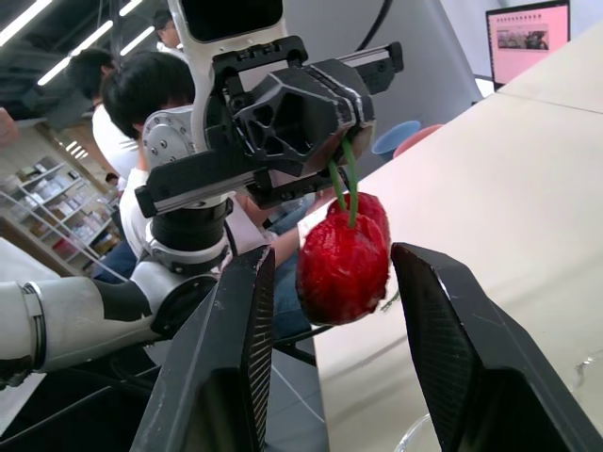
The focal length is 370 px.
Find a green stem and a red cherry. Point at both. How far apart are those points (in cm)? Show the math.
Green stem: at (349, 153), depth: about 8.2 cm
Red cherry: at (344, 261), depth: about 8.8 cm
Difference in the image plane: about 2.5 cm
Depth difference = 8.8 - 8.2 = 0.6 cm
Distance = sqrt(difference in the image plane^2 + depth difference^2) = sqrt(2.5^2 + 0.6^2) = 2.6 cm
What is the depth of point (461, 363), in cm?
6.1
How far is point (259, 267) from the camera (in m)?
0.08
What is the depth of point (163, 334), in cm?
30.7
